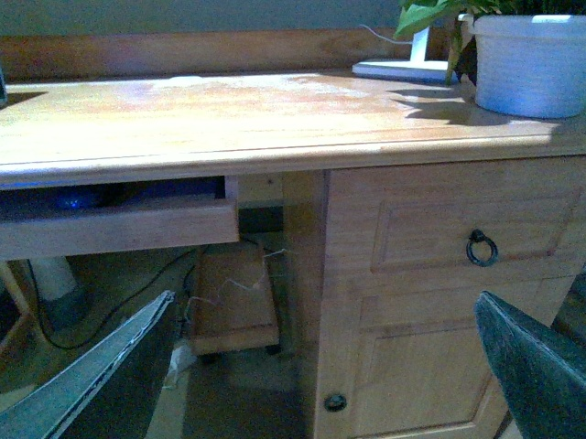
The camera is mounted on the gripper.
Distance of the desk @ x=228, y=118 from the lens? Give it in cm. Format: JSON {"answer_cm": 48.7}
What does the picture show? It shows the front of a wooden desk with a potted plant on top and cables underneath, seen between two gripper fingers.
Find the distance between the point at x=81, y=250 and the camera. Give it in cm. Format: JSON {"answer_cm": 38.9}
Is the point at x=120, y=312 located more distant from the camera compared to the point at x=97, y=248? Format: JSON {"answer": true}
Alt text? Wooden desk with a potted plant on top
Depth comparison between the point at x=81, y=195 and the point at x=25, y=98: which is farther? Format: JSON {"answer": "point at x=25, y=98"}
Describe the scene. A wooden desk with a pale, worn-looking top fills most of the view, with a white pot holding a green plant and a white stand on it. On the right is a cabinet section with a dark ring pull and a round knob, and on the left is an open drawer with something blue inside. Cables and a brown panel or box-like object can be seen in the space underneath, and two dark gripper fingers reach in from the lower corners.
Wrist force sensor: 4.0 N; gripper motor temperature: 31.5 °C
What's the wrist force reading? 4.0 N
